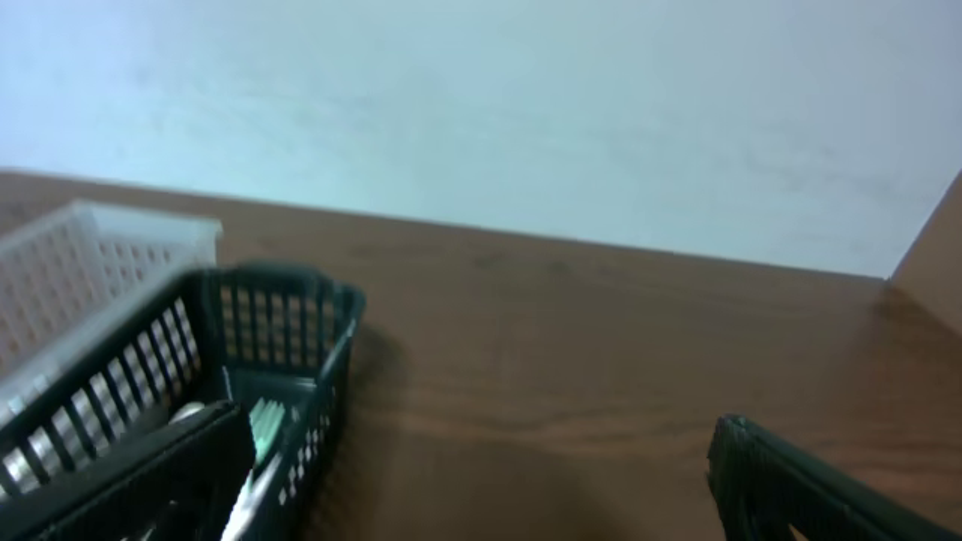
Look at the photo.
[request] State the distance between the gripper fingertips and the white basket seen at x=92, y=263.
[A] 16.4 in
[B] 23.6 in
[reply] A
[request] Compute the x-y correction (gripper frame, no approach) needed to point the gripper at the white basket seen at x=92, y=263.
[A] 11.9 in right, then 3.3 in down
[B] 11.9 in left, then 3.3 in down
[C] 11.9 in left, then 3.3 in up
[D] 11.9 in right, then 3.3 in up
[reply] B
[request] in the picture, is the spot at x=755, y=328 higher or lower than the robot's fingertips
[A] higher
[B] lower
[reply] A
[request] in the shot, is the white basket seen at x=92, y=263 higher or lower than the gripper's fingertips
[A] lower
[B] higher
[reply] B
